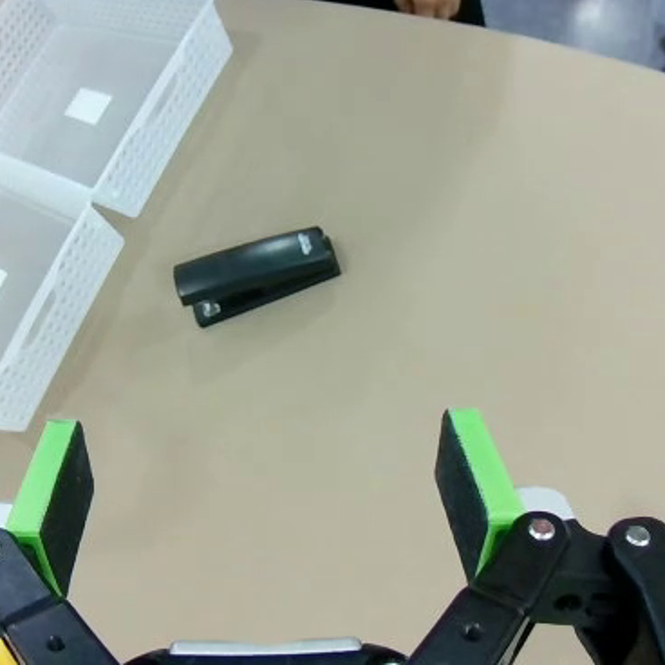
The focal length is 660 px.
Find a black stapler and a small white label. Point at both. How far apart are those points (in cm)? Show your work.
Black stapler: pixel (223, 284), depth ≈ 46.4 cm
Small white label: pixel (91, 103), depth ≈ 65.7 cm
Gap in the image plane ≈ 22.9 cm
Depth gap = 65.7 - 46.4 = 19.3 cm
Total distance = √(gap in the image plane² + depth gap²) = √(22.9² + 19.3²) = 29.9 cm
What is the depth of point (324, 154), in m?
0.53
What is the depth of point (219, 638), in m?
0.41
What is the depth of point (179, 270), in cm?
46.9
